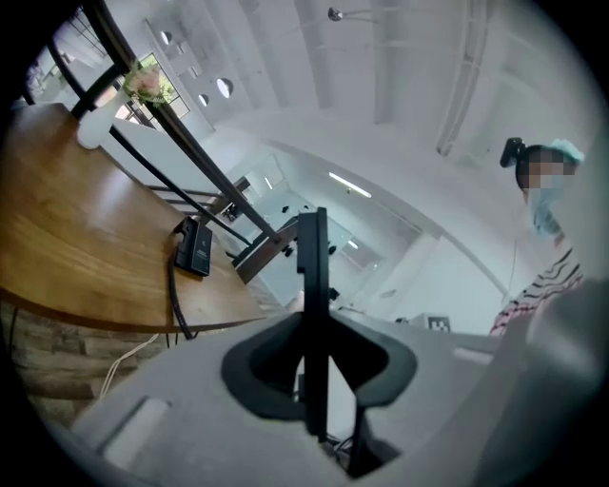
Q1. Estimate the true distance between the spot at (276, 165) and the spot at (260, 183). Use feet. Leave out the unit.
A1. 2.4

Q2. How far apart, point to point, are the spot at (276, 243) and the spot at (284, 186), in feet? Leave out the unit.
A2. 11.6

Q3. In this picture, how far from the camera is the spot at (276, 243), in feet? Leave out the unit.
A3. 5.3

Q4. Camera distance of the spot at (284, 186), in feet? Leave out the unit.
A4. 15.1

